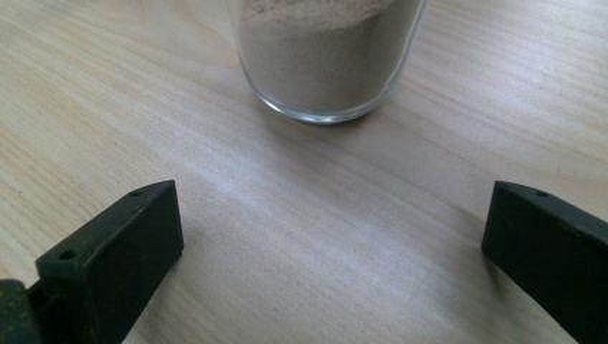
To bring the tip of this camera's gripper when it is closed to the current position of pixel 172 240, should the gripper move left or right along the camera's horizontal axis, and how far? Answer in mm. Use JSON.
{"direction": "left", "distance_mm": 46}

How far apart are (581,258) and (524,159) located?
93 mm

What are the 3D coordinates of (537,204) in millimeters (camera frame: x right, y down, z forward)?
(57, 8, 76)

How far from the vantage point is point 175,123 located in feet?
0.512

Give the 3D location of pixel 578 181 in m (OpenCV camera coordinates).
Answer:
(0.123, 0.004, 0.139)

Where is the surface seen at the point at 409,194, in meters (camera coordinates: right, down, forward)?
(0.047, 0.010, 0.137)

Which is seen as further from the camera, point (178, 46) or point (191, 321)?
point (178, 46)

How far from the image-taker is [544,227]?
0.242 ft

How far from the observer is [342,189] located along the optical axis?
0.454 feet

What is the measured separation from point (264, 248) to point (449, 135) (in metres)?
0.102

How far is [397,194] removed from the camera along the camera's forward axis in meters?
0.137

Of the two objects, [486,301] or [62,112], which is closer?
[486,301]

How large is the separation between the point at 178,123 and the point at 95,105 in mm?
48

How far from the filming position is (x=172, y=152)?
149mm

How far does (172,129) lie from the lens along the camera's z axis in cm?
15.5

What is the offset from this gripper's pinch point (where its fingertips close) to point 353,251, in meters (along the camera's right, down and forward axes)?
(0.011, 0.026, 0.013)

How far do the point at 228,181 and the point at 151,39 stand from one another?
0.110 meters

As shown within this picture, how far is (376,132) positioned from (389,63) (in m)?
0.037

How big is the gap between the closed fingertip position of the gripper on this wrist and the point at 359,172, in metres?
0.035

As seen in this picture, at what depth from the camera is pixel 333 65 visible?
0.114 meters

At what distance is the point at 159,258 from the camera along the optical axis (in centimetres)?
8.3

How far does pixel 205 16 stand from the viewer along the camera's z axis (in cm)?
19.4

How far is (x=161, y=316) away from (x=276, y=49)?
0.337 feet

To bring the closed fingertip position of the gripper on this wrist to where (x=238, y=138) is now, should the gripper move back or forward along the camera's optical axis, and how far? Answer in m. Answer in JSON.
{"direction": "forward", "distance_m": 0.039}
